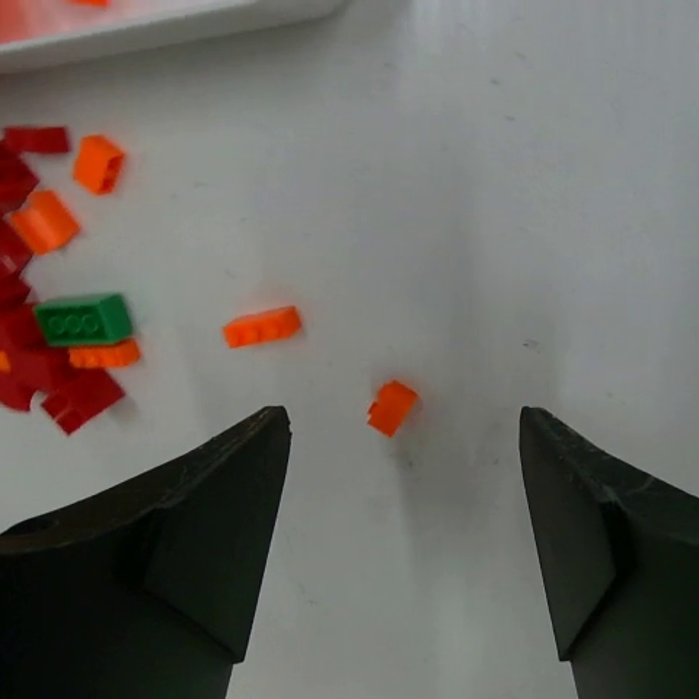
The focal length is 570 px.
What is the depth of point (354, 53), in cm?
14.7
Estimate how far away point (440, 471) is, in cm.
19.8
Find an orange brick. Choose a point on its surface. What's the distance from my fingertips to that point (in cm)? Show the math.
Where the fingertips would meet: pixel (399, 419), depth ~ 14.9 cm
Orange brick: pixel (277, 324), depth ~ 18.2 cm
Forward = object depth - fingertip depth = 18.2 - 14.9 = 3.3 cm
Right of the fingertips ~ -4.0 cm
Down from the fingertips ~ -2.7 cm
Straight-line distance = sqrt(forward**2 + right**2 + down**2) = sqrt(3.3**2 + (-4.0)**2 + (-2.7)**2) = 5.8 cm
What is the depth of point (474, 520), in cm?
20.4
